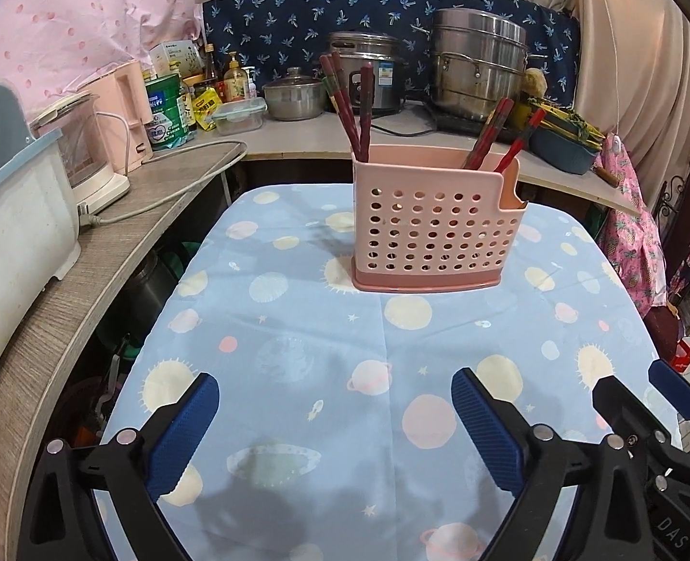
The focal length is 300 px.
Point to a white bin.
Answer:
(0, 244)

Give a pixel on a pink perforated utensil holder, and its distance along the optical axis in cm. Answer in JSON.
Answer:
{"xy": [436, 230], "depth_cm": 27.1}

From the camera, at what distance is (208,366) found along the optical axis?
0.256 meters

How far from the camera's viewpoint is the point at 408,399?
0.771ft

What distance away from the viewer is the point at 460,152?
27.6cm

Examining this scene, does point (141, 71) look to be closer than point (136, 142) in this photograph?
Yes

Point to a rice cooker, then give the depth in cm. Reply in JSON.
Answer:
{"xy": [371, 80], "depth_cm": 16.9}

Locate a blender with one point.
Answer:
[86, 148]

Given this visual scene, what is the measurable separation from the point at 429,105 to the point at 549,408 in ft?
2.758

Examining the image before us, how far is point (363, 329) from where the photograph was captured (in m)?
0.289

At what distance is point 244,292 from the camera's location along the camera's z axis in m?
0.325

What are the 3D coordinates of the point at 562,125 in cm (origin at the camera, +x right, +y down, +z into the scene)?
(53.9, -38.3, 50.6)

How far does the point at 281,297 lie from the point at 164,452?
26.1 cm

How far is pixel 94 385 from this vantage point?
1.306 ft

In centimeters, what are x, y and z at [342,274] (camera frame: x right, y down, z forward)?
(-0.3, -0.7, 34.6)

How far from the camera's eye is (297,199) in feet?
1.574

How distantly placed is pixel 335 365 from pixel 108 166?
53.7 cm

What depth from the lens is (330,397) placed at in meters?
0.238

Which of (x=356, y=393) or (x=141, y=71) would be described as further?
(x=141, y=71)

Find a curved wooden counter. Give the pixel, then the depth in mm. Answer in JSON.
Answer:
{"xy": [91, 283], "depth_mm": 249}

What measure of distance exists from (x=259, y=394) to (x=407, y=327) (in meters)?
0.155

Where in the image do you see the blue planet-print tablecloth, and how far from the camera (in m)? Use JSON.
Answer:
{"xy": [332, 360], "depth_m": 0.265}

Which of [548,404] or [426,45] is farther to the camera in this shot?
[426,45]
